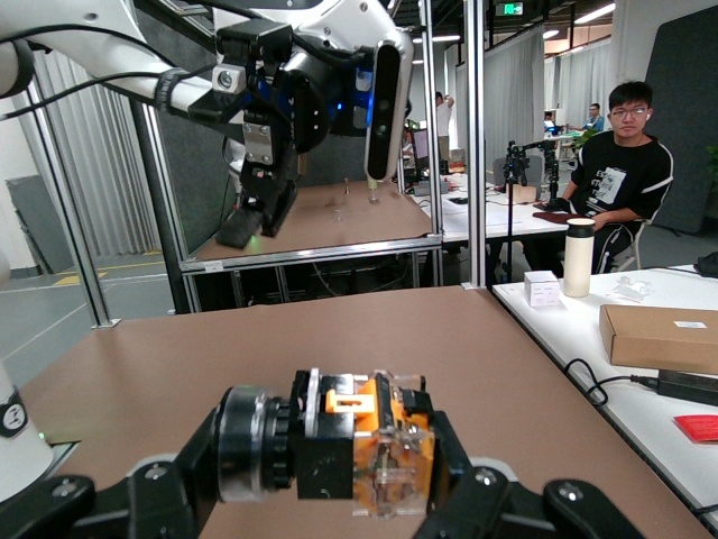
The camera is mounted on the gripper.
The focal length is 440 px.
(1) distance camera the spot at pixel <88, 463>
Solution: 73.5 centimetres.
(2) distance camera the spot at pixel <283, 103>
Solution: 33.0 centimetres.
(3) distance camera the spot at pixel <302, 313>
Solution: 127.2 centimetres.
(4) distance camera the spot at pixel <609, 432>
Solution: 68.7 centimetres.
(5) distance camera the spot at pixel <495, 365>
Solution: 90.9 centimetres.
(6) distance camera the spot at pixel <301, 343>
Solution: 109.6 centimetres.
